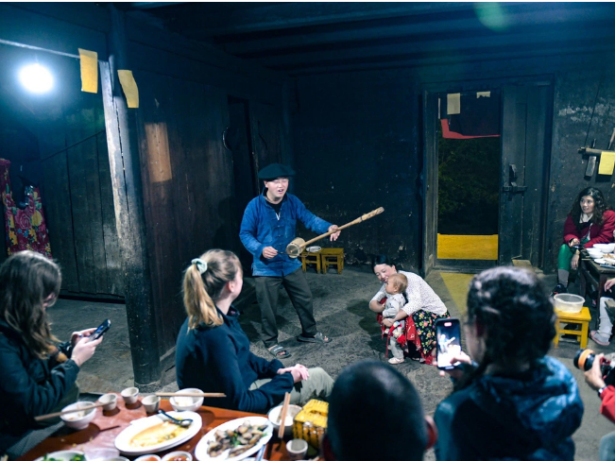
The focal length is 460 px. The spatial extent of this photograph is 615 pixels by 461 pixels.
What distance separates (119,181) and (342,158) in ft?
16.2

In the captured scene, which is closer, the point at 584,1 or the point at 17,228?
the point at 584,1

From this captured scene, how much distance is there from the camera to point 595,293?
5.84m

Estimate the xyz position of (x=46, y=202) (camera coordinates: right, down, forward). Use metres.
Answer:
(-4.00, -0.43, 6.91)

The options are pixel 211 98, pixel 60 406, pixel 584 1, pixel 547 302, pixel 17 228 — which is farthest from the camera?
pixel 17 228

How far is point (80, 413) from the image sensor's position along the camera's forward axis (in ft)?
7.67

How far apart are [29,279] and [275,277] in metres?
3.07

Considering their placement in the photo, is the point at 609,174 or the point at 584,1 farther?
the point at 609,174

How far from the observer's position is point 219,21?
450 centimetres

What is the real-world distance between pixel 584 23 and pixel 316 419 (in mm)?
5572

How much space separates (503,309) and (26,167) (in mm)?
7085

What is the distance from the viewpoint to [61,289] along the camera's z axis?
7228mm

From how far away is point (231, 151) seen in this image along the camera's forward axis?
6651mm

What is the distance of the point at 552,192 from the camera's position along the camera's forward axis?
764 centimetres

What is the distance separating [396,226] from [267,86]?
332cm

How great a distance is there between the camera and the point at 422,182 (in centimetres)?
789

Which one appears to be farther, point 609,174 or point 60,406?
point 609,174

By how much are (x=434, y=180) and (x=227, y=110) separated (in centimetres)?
408

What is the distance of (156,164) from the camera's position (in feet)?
15.0

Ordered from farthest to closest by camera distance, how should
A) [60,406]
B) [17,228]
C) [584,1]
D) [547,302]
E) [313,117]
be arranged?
[313,117] → [17,228] → [584,1] → [60,406] → [547,302]

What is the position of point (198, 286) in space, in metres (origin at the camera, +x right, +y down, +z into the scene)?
(-0.64, 0.33, 2.66)

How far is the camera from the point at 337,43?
234 inches

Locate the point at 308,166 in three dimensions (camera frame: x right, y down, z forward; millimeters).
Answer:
(15, -1203, 8629)
